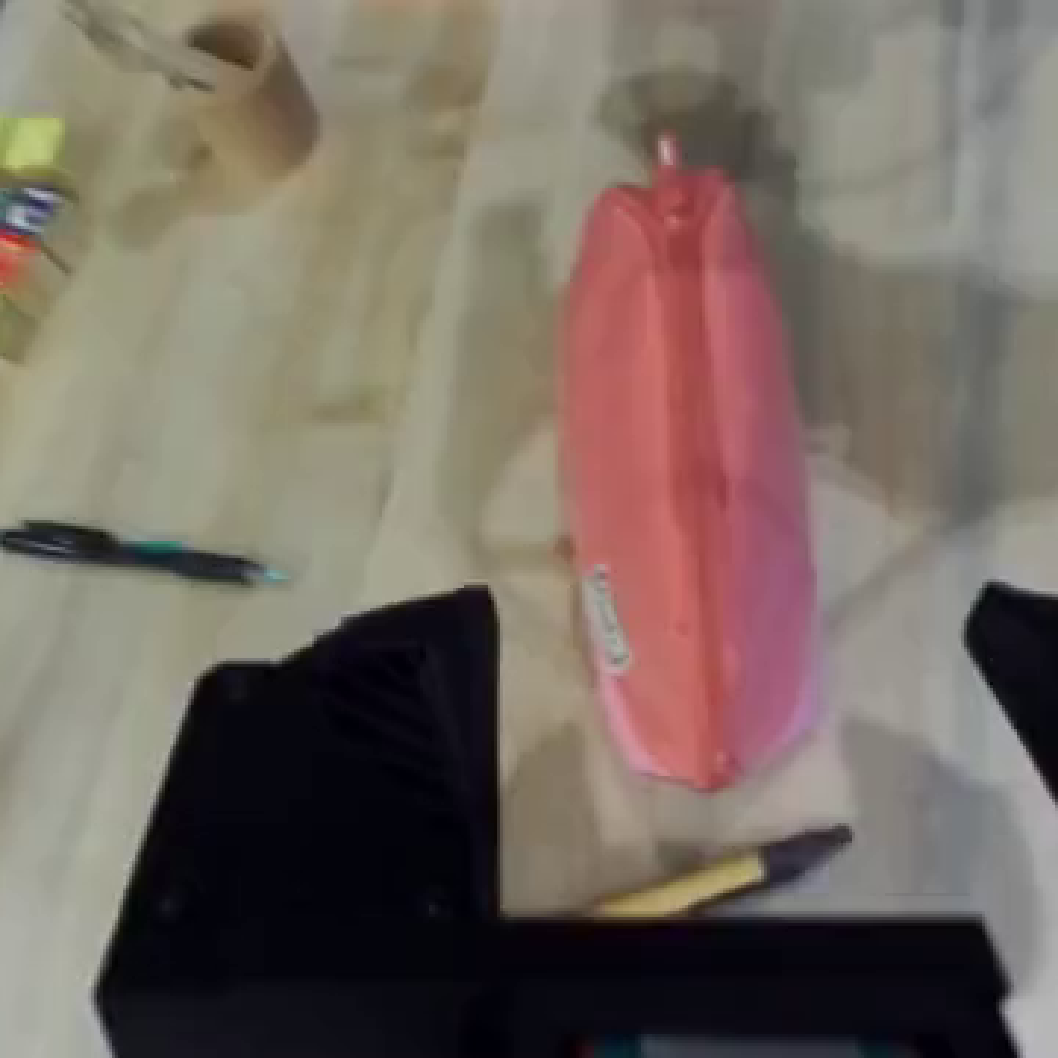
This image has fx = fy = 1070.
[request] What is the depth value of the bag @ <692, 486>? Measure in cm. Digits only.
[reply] 34.8
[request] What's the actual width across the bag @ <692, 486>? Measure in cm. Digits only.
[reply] 8.7
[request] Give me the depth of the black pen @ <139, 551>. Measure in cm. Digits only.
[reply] 47.5
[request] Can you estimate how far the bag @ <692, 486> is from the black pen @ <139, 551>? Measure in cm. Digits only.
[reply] 25.6
